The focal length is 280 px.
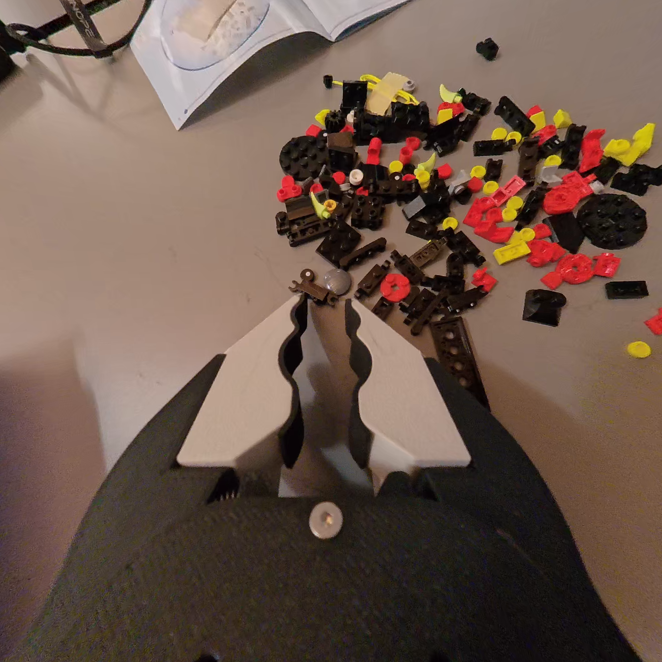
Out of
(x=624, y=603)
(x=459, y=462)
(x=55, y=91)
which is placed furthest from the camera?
(x=55, y=91)

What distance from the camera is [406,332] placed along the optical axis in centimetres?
14.9

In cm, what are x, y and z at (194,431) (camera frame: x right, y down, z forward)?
(-3.4, 2.5, 7.0)

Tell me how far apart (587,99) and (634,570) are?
0.250m

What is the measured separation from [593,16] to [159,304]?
0.336 metres

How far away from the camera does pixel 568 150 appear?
160mm

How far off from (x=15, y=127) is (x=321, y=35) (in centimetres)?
23.8

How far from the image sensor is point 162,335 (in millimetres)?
162

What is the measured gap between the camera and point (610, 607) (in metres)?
0.115

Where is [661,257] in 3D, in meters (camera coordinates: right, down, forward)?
(0.172, -0.038, 0.145)

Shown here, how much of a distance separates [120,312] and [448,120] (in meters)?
0.227

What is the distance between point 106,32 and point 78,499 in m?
0.341

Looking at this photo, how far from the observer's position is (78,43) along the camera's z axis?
226 millimetres

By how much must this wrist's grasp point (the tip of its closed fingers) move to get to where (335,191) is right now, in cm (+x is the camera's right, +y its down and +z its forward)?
(0.3, -6.8, 1.1)

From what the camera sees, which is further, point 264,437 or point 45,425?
point 45,425

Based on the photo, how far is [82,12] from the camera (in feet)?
0.652

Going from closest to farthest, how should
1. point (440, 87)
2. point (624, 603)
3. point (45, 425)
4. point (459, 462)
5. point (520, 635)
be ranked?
point (520, 635) → point (459, 462) → point (624, 603) → point (45, 425) → point (440, 87)

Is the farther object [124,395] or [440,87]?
[440,87]

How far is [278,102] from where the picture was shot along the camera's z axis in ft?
0.633

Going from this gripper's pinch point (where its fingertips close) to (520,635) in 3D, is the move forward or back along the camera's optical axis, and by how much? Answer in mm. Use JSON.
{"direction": "back", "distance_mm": 114}

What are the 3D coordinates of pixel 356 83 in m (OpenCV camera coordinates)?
(0.016, -0.156, 0.175)

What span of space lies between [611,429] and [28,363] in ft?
1.031

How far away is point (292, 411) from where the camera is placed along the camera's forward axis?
75 mm

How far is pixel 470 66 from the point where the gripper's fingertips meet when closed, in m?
0.188

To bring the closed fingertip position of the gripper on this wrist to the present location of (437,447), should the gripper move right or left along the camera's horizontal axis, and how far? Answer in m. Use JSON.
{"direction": "right", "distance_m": 0.026}

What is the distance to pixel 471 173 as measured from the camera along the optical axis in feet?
0.540

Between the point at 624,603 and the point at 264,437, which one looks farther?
the point at 624,603
